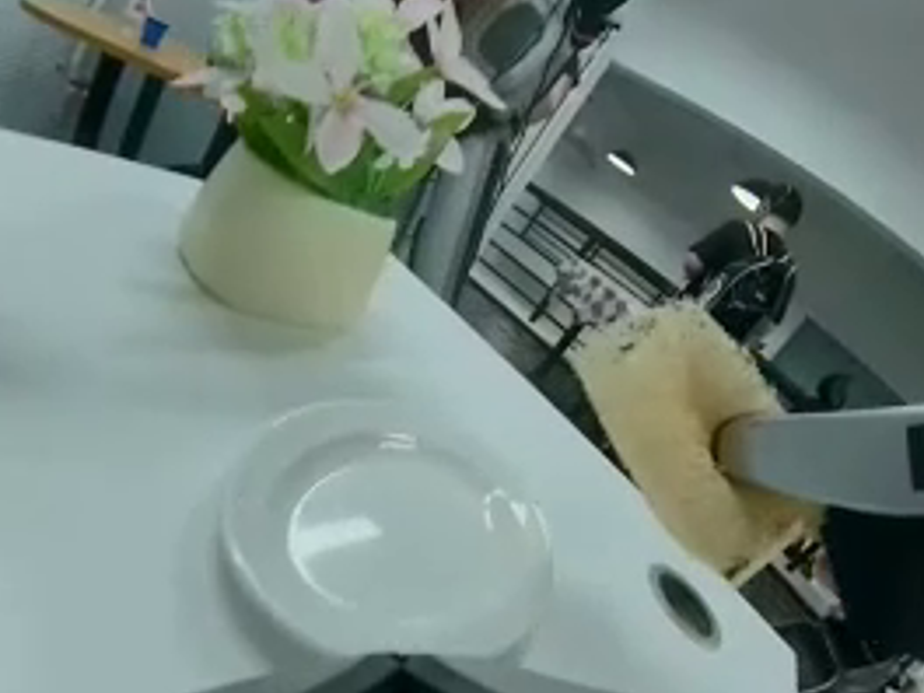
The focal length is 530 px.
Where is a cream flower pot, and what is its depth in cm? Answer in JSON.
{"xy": [264, 250], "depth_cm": 27.0}
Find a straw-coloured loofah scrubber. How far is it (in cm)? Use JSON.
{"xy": [670, 379], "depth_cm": 17.1}
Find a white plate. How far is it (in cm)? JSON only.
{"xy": [372, 530], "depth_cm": 19.5}
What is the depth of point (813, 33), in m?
2.283
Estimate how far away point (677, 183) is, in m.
3.467
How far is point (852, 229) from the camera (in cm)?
277.6
